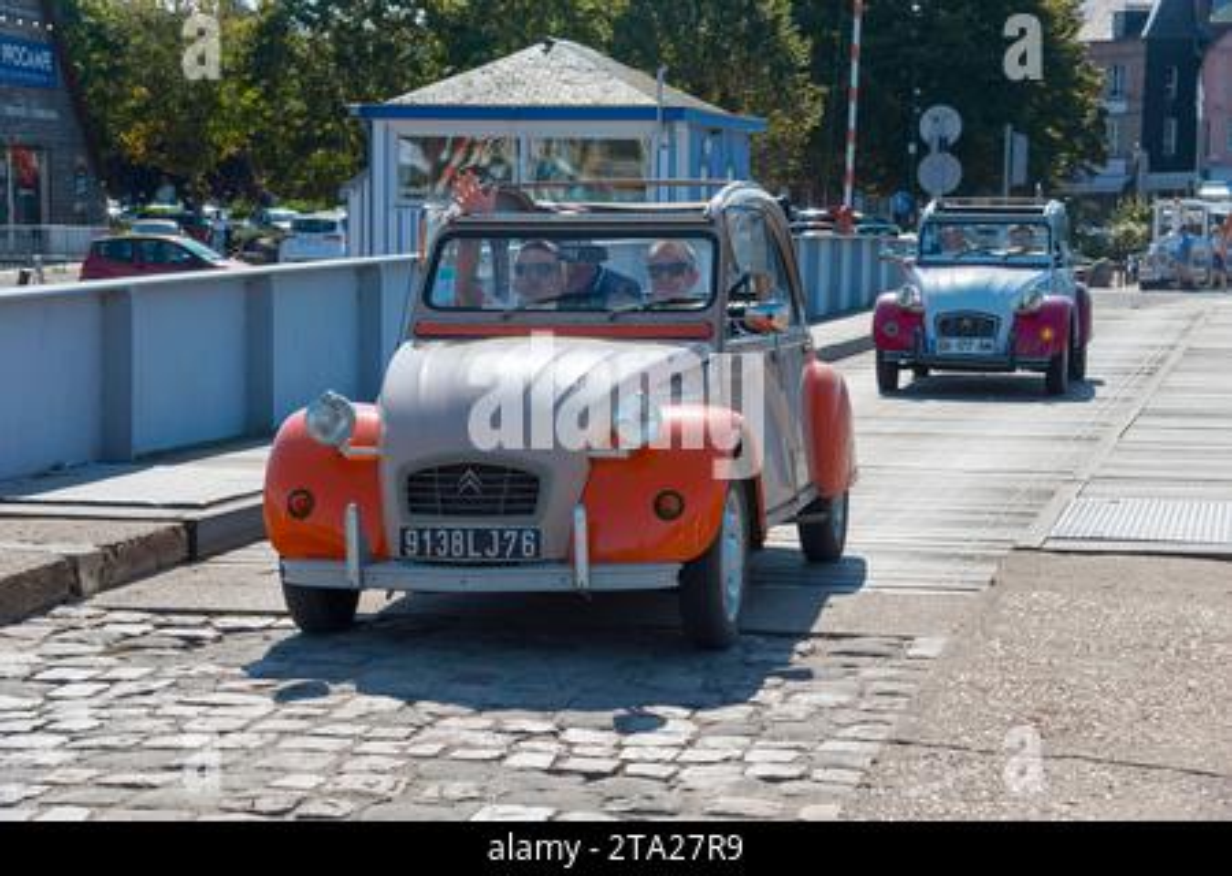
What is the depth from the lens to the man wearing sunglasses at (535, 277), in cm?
984.4
